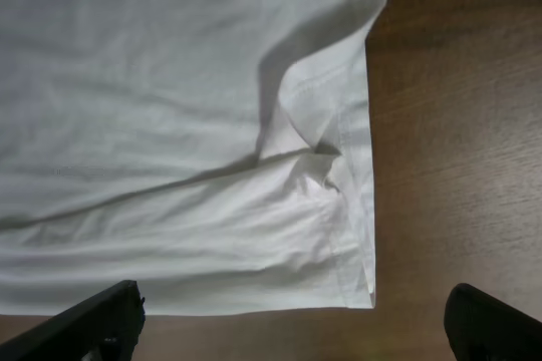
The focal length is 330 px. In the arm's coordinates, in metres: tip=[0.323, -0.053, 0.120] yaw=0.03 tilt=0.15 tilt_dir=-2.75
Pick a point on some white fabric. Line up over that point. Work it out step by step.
White fabric: pixel (175, 168)
Where the gripper would land: (324, 140)
Error right in the picture ≈ -0.108 m
Error up in the picture ≈ -0.029 m
Picture right, in the arm's axes = (cos(yaw), sin(yaw)) = (cos(0.03), sin(0.03)) = (1.000, 0.030)
Picture up, in the arm's axes = (-sin(yaw), cos(yaw)) = (-0.030, 1.000)
Move = error right × picture right + error up × picture up = -0.108 × (1.000, 0.030) + (-0.029) × (-0.030, 1.000) = (-0.107, -0.032) m
Goal = tip + move = (0.323, -0.053) + (-0.107, -0.032) = (0.216, -0.085) m
Distance to move = √((-0.107)² + (-0.032)²) = 0.112 m
Lined up already (within 0.02 m)? 0.112 ≥ 0.02, so no
